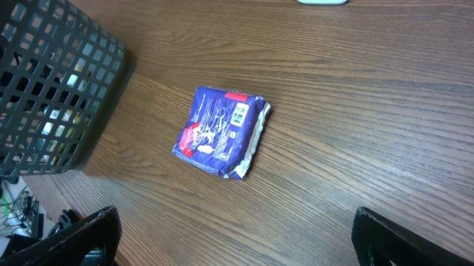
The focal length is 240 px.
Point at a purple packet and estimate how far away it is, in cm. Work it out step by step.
Position in the image: (219, 136)
Edges: (205, 171), (236, 92)
Size in the image = √((236 − 205)² + (171 − 92)²) = 85 px
Real size ≈ 12.6 cm
Distance = focal length × real size ÷ size in the image = 240 × 12.6 ÷ 85 = 35.6 cm
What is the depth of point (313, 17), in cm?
39.5
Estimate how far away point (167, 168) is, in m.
0.468
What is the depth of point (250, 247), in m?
0.355
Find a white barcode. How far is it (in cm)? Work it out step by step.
Position in the image: (241, 109)
Edges: (235, 124), (243, 104)
Size in the image = √((243 − 235)² + (124 − 104)²) = 22 px
Real size ≈ 3.2 cm
Distance = focal length × real size ÷ size in the image = 240 × 3.2 ÷ 22 = 34.9 cm
